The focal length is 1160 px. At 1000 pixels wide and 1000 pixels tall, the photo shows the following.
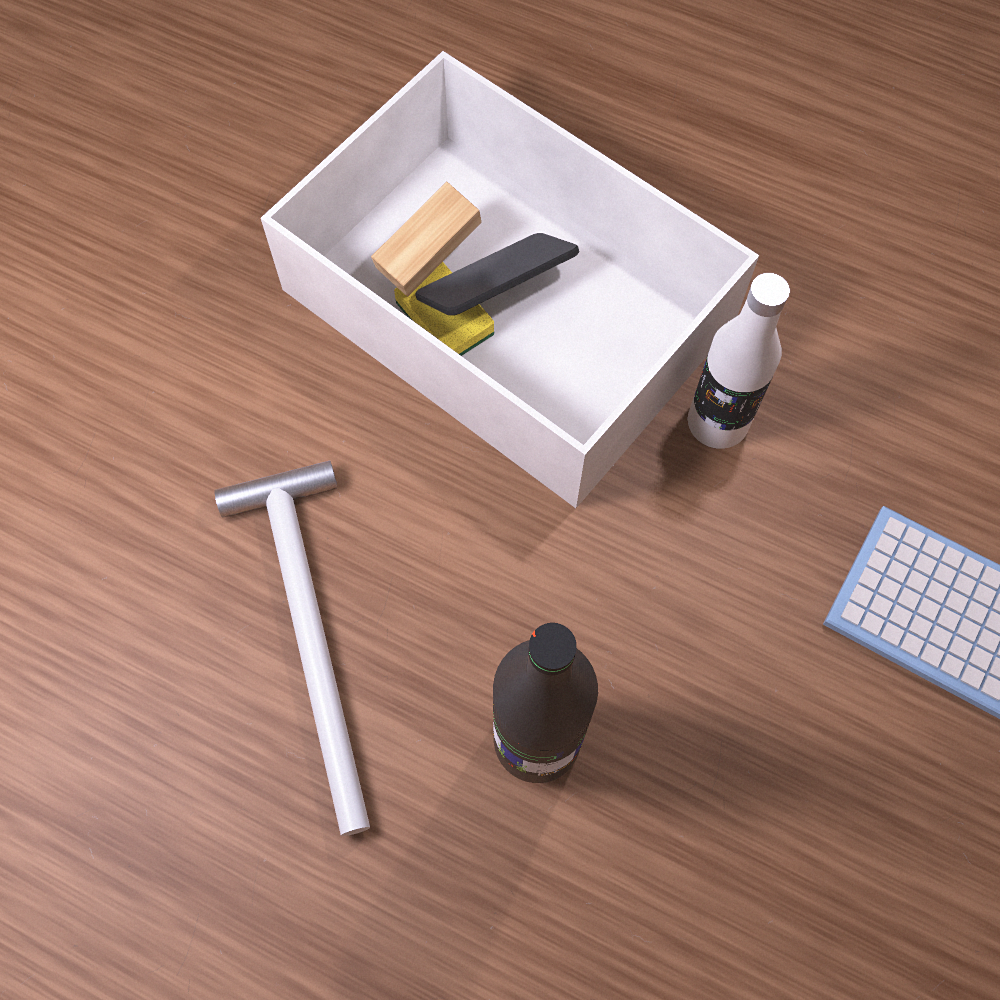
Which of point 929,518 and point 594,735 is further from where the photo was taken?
point 929,518

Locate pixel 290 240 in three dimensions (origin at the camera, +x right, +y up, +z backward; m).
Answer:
(-0.193, 0.239, -1.062)

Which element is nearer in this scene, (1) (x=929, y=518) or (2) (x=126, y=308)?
(1) (x=929, y=518)

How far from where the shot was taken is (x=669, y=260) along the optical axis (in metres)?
1.146

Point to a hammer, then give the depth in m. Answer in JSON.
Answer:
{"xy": [307, 623], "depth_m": 1.018}

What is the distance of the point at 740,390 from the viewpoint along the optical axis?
100.4 centimetres

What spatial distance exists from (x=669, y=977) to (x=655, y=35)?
0.990 metres

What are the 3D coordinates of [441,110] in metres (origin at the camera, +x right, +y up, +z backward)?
(-0.061, 0.406, -1.205)

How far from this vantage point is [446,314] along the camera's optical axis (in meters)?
1.092

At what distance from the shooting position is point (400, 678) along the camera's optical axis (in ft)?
3.363

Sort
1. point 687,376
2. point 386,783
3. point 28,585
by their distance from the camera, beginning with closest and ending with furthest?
1. point 386,783
2. point 28,585
3. point 687,376

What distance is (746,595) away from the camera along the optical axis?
1.056 meters

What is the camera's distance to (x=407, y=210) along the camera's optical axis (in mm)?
1215

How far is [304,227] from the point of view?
112.9 cm

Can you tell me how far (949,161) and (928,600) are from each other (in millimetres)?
511

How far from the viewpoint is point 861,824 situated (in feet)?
3.208

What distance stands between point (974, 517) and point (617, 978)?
20.98 inches

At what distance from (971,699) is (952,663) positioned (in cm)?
3.4
